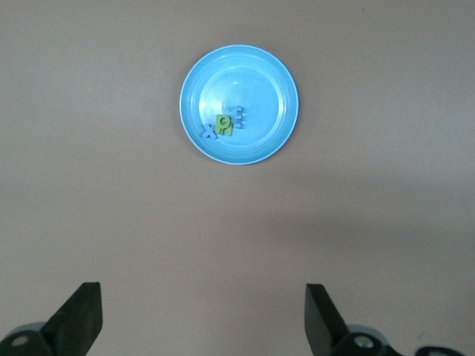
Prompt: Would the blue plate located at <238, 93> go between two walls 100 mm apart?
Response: no

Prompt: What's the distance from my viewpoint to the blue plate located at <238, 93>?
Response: 23.4 in, roughly.

